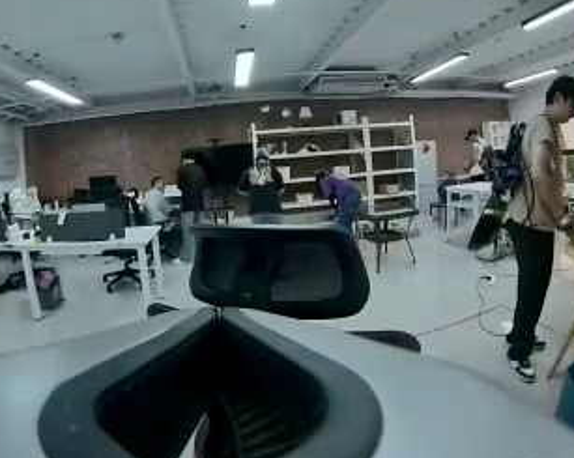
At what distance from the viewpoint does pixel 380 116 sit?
5.332 metres

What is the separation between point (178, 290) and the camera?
2.974m

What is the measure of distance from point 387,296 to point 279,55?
3.598 metres

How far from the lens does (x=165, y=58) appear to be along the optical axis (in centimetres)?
324.6

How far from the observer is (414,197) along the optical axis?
5652 millimetres

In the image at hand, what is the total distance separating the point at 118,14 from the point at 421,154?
5.675m

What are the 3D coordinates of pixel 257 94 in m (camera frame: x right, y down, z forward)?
(-0.478, -2.462, 4.808)

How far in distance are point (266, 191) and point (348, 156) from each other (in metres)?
2.638

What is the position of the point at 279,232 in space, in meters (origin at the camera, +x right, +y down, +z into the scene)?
(-0.013, 0.007, 0.508)

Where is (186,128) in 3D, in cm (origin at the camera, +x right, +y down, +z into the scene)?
(-179.2, -181.6, 464.8)

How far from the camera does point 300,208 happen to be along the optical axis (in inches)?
203.47

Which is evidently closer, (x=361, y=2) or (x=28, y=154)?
(x=361, y=2)

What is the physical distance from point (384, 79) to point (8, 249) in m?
6.269

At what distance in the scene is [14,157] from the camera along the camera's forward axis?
3669mm

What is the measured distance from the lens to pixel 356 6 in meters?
2.650

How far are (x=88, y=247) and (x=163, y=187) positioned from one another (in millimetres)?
2694

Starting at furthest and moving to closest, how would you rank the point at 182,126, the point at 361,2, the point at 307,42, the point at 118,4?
the point at 182,126, the point at 307,42, the point at 361,2, the point at 118,4

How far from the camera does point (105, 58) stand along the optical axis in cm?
280.8

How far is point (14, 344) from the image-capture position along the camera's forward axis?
5.464ft

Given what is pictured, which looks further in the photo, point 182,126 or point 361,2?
point 182,126

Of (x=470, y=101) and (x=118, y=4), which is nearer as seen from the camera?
(x=118, y=4)

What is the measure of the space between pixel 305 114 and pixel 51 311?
4983 millimetres

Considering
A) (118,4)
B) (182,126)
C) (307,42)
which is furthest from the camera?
(182,126)
